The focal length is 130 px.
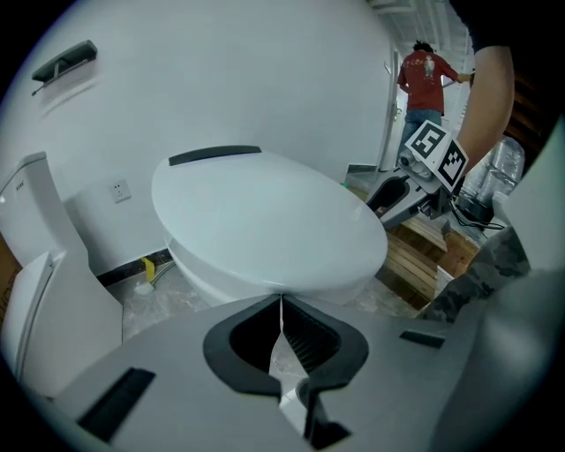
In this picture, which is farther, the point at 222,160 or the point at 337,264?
the point at 222,160

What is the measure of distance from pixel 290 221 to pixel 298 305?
0.09 meters

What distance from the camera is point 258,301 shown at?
0.305 feet

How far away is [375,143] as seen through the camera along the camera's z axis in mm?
1283

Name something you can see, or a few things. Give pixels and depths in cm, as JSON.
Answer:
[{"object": "lid", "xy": [264, 220], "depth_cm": 14.8}]

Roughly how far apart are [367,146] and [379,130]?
0.37 meters

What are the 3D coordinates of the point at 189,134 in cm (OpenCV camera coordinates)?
(-37.6, -38.1, 42.2)

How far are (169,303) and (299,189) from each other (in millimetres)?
694

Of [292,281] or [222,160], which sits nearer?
[292,281]

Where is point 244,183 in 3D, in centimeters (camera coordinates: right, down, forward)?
(-5.9, -7.0, 20.5)

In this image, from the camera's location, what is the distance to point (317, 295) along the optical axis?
11.0cm

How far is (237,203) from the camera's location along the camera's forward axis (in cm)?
16.0

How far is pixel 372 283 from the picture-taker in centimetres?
57.8

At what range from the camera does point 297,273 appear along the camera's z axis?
115mm

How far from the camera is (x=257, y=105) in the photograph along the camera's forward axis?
1.664 feet

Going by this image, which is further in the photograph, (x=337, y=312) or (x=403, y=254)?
(x=403, y=254)

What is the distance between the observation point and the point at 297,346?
3.29 inches

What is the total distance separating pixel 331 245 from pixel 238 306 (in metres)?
0.10
